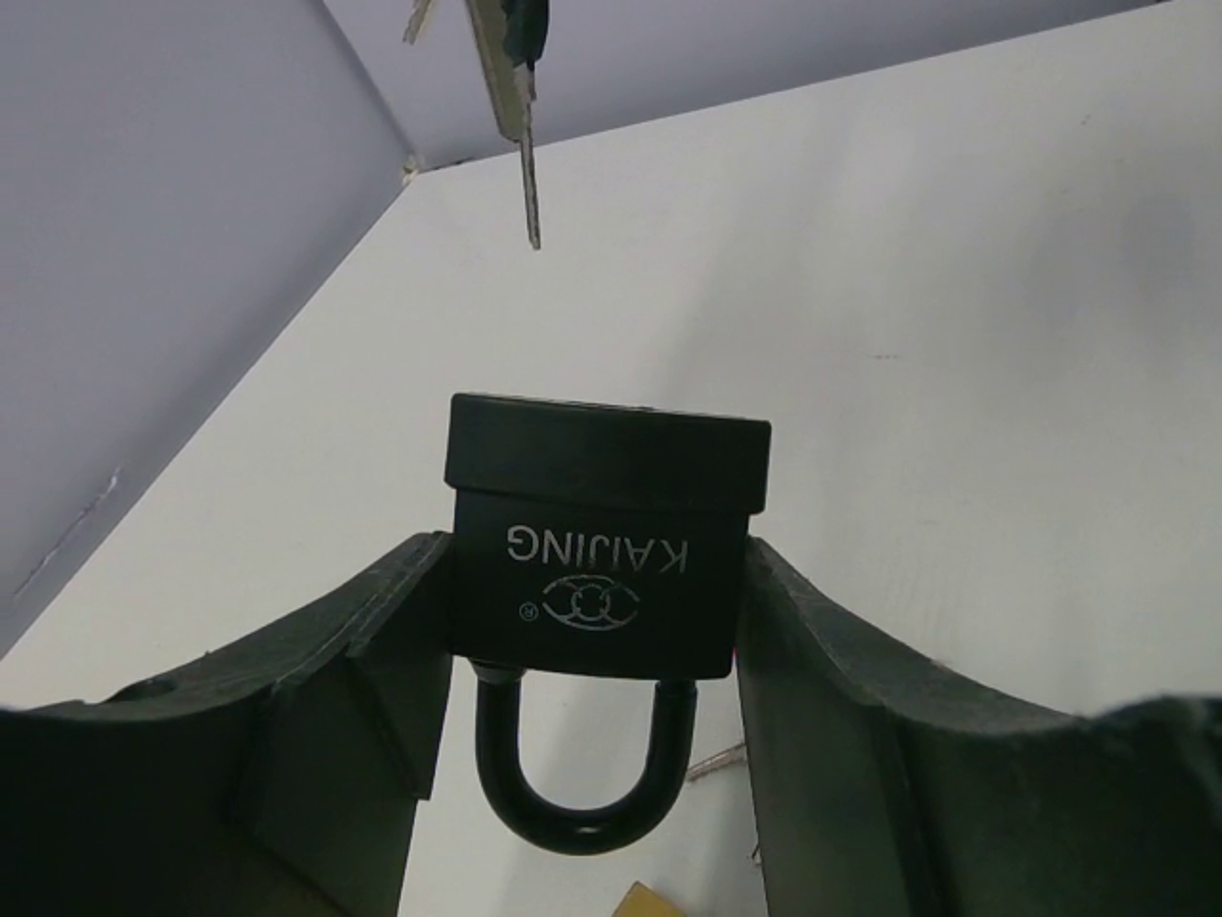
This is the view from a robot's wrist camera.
Width of the black square KAIJING padlock please. Measure in centimeters. Digits only.
Answer: 5.1
What's the depth to the black square KAIJING padlock (centimeters)? Digits only.
Answer: 12.8
